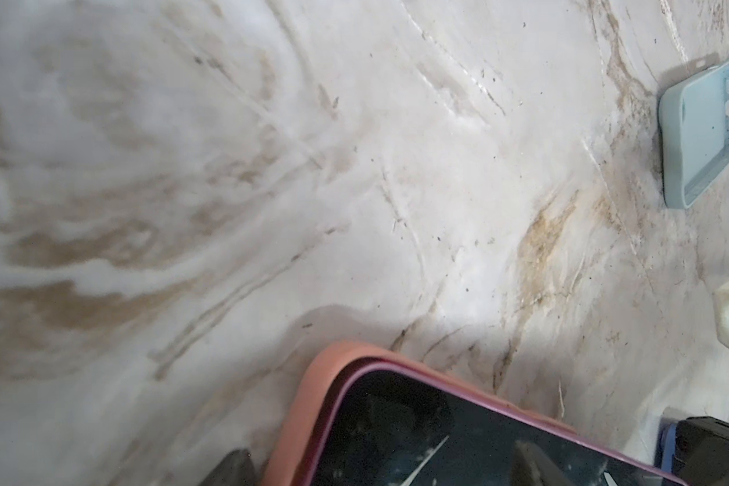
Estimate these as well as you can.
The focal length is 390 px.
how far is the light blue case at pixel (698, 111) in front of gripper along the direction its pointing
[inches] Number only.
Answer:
9.2
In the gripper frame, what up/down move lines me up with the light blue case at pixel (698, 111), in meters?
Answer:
0.043 up
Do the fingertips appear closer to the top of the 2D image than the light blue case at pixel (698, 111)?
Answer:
no
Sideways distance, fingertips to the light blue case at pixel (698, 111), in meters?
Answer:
0.235 right
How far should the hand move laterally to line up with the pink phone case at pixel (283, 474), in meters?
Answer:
0.023 left
